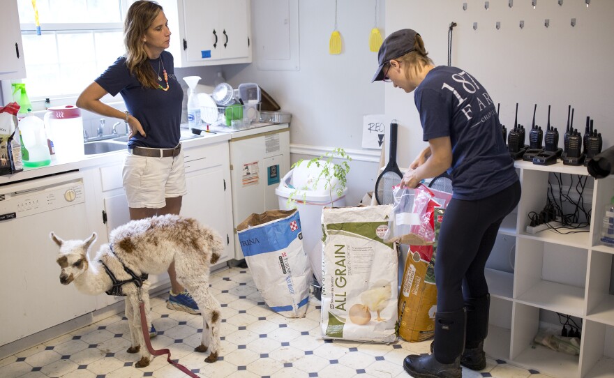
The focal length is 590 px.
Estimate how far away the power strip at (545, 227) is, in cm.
268.9
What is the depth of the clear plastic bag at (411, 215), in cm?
275.0
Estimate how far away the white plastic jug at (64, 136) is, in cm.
317.8
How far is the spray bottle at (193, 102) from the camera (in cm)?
400.8
